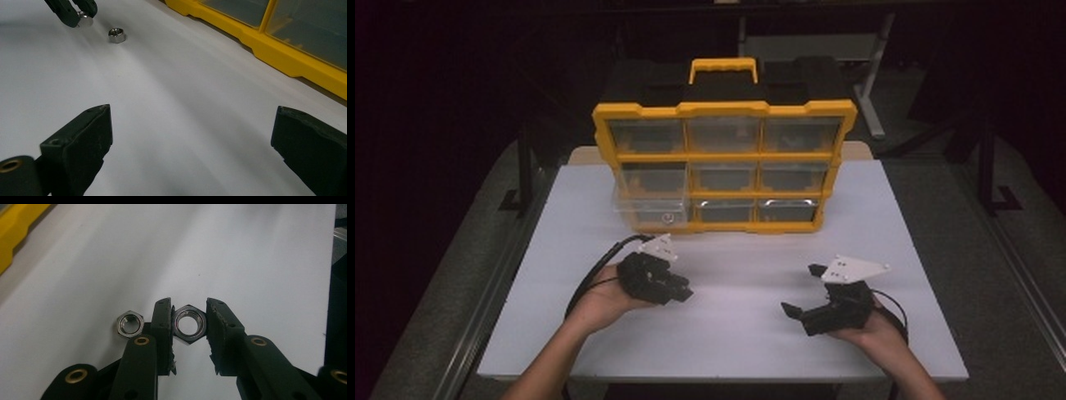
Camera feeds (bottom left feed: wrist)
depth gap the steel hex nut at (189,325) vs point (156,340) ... 6.5 centimeters.
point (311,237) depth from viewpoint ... 20.6 centimeters.
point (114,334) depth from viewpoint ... 14.1 centimeters.
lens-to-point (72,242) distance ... 16.7 centimeters.
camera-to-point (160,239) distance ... 17.9 centimeters.
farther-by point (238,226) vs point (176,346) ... 5.5 centimeters.
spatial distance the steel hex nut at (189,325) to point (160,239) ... 9.3 centimeters.
